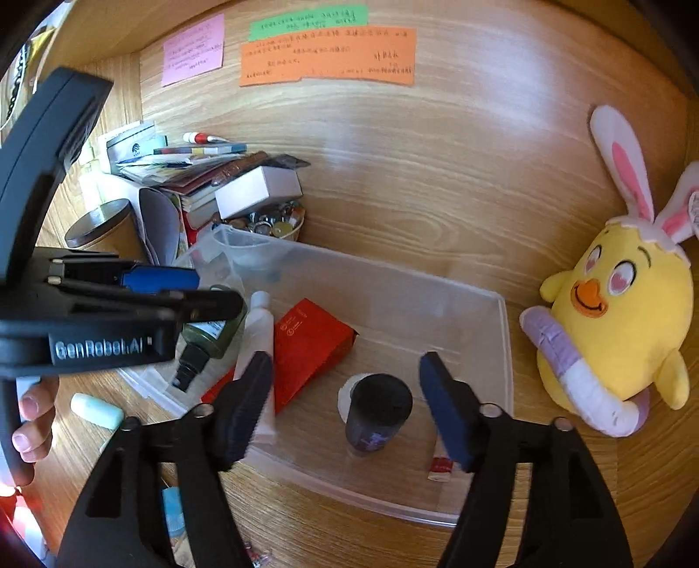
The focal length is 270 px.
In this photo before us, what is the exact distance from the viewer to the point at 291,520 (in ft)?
0.407

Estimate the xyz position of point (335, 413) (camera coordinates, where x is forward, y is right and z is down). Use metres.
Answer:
(0.187, -0.007, 0.092)

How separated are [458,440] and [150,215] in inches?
12.56

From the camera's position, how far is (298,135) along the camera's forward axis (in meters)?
0.270

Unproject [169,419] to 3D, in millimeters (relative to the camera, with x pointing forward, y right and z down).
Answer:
(166, -141, 104)

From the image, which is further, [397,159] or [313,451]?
[397,159]

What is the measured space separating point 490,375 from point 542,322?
0.234ft

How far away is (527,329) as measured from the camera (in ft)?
0.628

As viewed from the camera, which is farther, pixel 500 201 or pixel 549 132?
pixel 500 201

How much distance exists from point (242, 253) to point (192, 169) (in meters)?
0.109

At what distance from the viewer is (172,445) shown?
0.060m

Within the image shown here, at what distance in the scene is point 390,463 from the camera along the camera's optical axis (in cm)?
15.8

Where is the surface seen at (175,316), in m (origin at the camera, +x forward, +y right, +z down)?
(0.083, -0.060, 0.009)

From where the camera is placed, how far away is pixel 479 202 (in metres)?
0.239

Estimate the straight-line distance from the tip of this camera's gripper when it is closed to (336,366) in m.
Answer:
0.093

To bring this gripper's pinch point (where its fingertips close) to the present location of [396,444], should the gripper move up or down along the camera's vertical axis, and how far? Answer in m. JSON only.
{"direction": "down", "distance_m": 0.073}

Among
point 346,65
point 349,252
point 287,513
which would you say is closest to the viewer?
point 287,513

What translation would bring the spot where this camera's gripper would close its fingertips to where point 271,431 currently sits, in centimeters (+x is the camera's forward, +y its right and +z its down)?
(3.6, -5.2, 6.1)

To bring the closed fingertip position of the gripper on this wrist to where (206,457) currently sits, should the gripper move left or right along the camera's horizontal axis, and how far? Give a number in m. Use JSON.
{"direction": "left", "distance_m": 0.038}

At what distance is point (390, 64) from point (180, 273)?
25.7 cm

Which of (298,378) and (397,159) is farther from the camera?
(397,159)

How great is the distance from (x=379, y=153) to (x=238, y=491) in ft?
1.044

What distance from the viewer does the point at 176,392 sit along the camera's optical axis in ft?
0.605

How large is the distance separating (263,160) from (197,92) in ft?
0.608

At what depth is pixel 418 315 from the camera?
218 millimetres

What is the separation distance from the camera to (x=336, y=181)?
0.289 m

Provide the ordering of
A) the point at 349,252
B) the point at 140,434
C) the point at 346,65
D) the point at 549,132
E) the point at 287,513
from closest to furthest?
1. the point at 140,434
2. the point at 287,513
3. the point at 549,132
4. the point at 346,65
5. the point at 349,252
